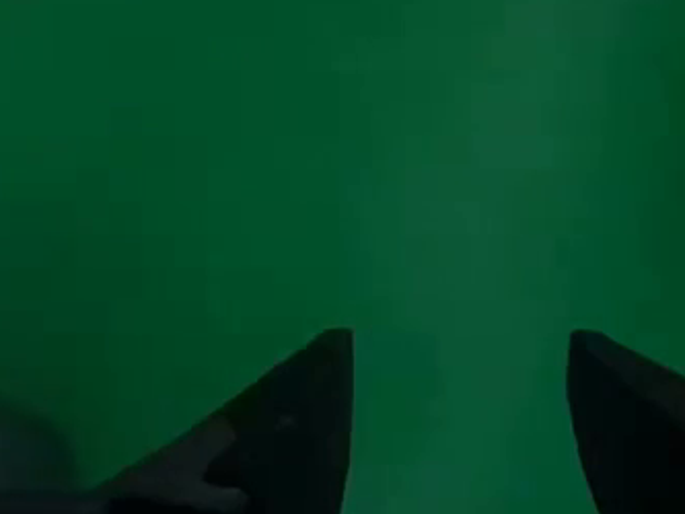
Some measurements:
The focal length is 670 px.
The range from the camera to the spot at (375,486) is 9.7 inches.
The spot at (140,3) is at a depth of 10.3 inches.
In this image, the depth of the spot at (373,134) is roughly 10.3 inches.
